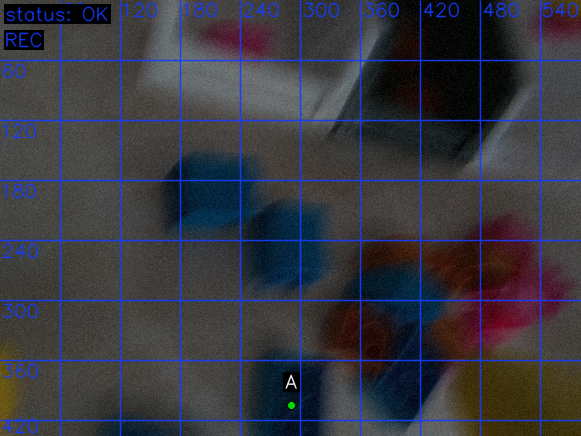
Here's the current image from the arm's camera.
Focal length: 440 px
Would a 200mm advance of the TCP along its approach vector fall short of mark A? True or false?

false

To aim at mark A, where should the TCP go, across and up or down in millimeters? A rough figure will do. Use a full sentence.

The planar move that aligns the end effector with mark A is 29mm to the right and 115mm down.

